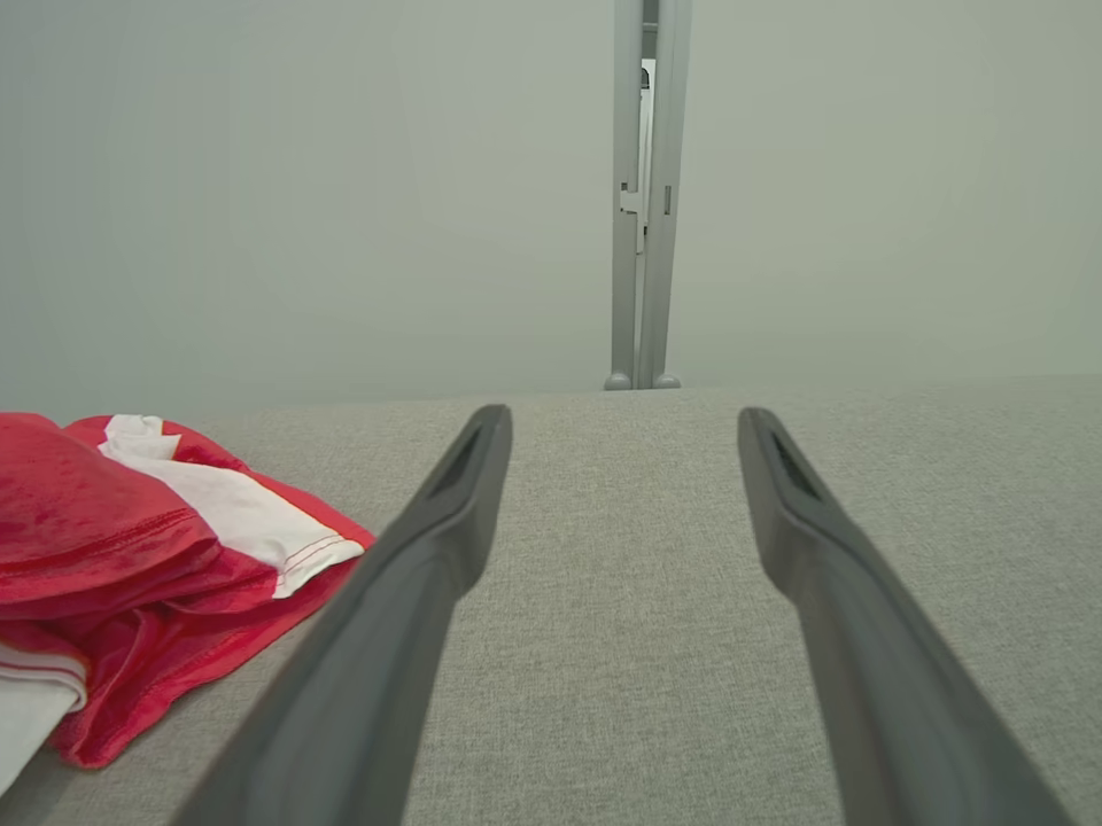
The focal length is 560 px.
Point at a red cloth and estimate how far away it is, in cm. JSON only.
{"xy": [38, 546], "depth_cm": 18.5}
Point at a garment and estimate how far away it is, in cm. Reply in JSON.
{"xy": [99, 560], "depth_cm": 19.7}
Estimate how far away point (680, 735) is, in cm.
21.2
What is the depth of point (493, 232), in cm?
70.6
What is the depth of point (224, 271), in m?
0.680
